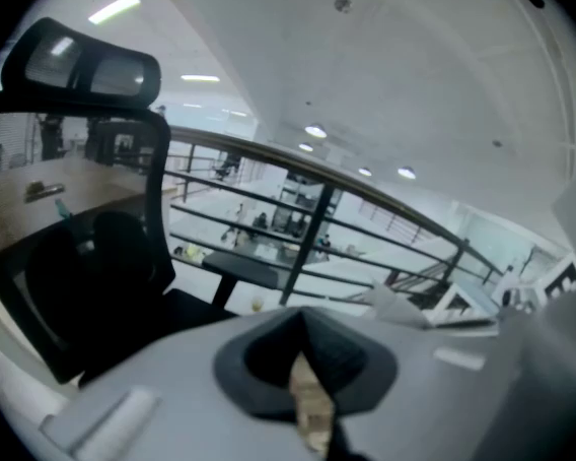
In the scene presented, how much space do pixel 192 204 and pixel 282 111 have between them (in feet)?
12.268

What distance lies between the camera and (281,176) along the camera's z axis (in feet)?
18.865

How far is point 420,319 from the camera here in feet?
0.392

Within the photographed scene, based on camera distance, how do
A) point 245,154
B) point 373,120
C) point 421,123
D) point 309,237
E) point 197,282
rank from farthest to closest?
point 373,120 > point 421,123 > point 197,282 > point 309,237 > point 245,154

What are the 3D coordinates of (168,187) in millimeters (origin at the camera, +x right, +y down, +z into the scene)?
(-487, -174, 529)

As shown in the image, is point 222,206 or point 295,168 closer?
point 295,168

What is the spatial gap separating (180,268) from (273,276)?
0.918 meters

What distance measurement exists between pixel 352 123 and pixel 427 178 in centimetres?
298.6

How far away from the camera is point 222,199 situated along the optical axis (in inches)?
107.47

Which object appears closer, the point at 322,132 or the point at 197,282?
the point at 197,282

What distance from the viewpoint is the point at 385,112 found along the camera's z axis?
2.499 metres

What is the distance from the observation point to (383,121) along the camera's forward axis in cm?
280.1

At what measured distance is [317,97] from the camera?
290.5 centimetres

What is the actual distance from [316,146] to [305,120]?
4.419 ft

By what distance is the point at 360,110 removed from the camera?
280.4 cm

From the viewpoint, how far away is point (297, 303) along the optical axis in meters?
0.993

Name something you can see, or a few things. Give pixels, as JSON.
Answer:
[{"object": "padded headrest", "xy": [83, 66]}]

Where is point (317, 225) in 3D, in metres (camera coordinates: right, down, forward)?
(0.151, -0.023, 0.758)
